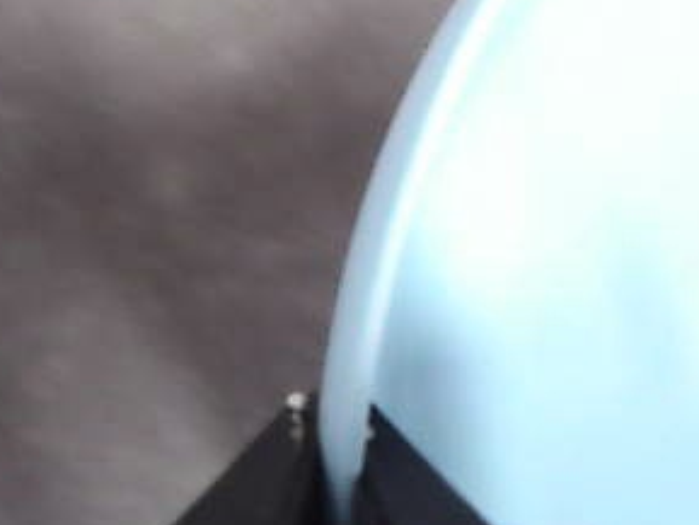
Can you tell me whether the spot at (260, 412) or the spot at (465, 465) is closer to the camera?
The spot at (465, 465).

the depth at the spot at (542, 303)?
Around 6 inches.

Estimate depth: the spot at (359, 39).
Around 11 inches.

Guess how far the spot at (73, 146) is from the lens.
Around 10 inches.

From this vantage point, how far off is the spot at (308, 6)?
Around 11 inches.

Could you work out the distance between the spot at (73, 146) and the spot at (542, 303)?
Around 6 inches.

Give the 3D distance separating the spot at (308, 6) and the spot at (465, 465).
Around 7 inches.

